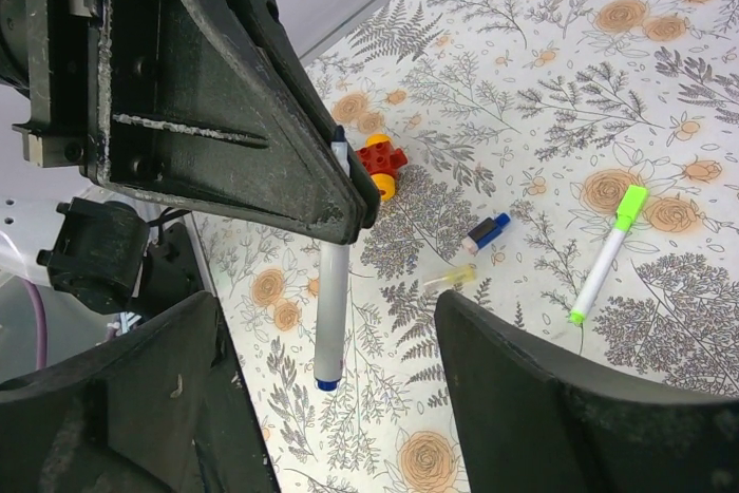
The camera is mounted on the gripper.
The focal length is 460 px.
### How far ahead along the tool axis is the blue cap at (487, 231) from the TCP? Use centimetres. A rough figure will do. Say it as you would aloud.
fifteen centimetres

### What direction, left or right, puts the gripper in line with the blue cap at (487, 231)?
right

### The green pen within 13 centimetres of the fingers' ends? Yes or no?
no

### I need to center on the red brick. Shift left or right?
right

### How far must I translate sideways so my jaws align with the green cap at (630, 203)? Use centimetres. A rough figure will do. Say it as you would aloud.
twenty-one centimetres to the right

